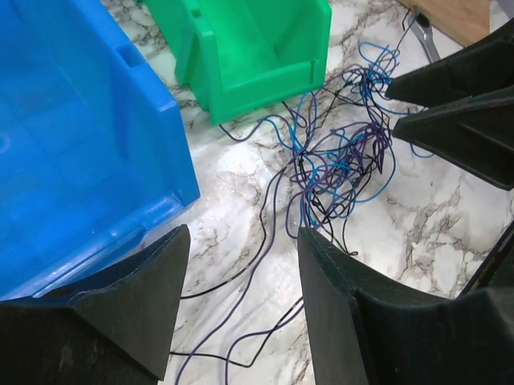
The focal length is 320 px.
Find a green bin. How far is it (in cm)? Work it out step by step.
Location: (249, 55)
Edges: (177, 61), (325, 61)
Apparent span = 325 - 177 = 148 px
Physical span ~ 12.9 cm
Distance = focal length * physical span / apparent span = 320 * 12.9 / 148 = 27.9 cm
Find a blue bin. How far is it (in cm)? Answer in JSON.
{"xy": [97, 170], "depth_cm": 22.7}
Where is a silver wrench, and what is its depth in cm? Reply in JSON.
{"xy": [420, 24], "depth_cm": 42.7}
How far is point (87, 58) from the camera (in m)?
0.173
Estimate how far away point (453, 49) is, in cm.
45.6
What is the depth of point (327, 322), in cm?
9.4
